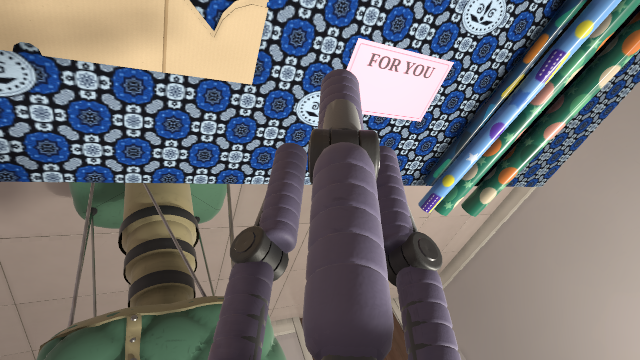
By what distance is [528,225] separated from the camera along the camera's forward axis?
2157 millimetres

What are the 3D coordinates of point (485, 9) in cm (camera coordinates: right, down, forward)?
(16.7, -17.2, 34.1)

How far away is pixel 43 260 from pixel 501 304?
2.57 metres

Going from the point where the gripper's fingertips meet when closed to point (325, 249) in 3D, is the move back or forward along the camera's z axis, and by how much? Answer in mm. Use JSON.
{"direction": "back", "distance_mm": 76}

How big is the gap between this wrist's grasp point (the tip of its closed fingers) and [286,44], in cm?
19.8

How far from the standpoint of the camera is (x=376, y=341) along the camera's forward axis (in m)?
0.05

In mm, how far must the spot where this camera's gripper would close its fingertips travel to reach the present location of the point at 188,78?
206

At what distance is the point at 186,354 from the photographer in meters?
0.47

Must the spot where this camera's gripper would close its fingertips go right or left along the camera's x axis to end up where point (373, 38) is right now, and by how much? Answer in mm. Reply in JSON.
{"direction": "right", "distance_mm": 44}

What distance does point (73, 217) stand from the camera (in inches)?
47.14

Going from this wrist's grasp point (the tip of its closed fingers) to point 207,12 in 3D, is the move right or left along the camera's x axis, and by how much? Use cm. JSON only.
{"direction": "left", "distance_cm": 9.2}

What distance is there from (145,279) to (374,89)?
0.58 meters

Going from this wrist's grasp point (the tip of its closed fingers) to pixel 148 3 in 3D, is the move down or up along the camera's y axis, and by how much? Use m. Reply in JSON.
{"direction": "up", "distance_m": 0.113}

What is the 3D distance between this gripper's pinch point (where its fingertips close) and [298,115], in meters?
0.23

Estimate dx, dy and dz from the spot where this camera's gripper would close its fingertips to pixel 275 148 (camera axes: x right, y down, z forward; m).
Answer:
(-0.055, -0.024, 0.233)

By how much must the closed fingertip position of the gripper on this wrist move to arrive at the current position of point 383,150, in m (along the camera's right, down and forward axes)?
(0.020, -0.002, 0.008)

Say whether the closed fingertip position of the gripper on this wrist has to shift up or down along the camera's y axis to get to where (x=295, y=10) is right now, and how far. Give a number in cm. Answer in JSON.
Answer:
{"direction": "up", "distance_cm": 12.9}

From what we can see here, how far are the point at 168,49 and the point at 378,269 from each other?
0.875ft

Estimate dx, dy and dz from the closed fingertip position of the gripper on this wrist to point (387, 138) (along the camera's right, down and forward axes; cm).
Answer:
(7.6, -4.1, 28.4)

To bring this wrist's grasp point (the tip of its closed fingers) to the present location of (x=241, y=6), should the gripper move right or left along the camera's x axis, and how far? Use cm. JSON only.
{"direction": "left", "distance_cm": 6.7}
